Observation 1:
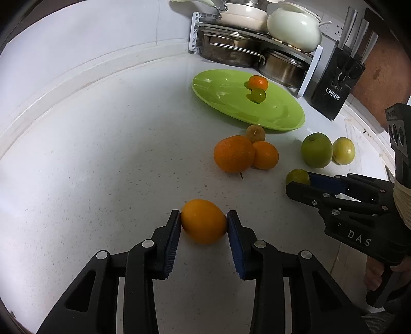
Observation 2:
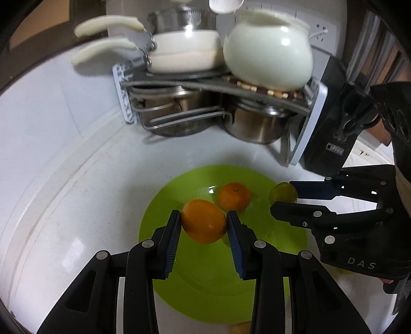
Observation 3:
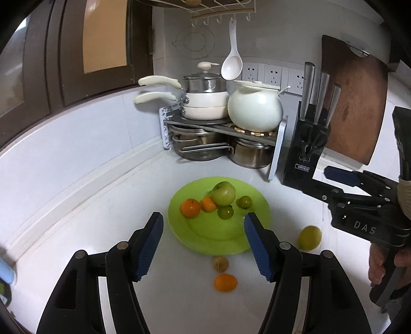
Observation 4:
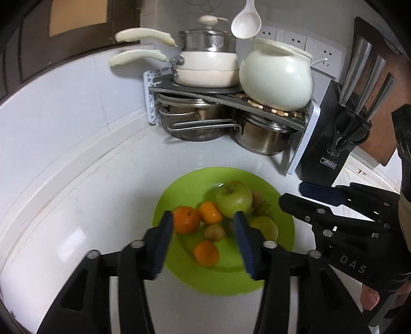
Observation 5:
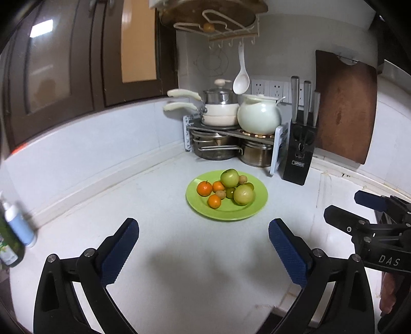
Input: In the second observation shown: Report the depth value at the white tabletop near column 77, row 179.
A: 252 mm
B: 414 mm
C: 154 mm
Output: A
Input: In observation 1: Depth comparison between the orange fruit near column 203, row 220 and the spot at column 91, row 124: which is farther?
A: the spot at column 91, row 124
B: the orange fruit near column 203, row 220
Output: A
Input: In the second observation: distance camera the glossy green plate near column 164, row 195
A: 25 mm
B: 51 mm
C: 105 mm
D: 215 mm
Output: D
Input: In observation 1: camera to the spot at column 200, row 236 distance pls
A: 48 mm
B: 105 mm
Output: B
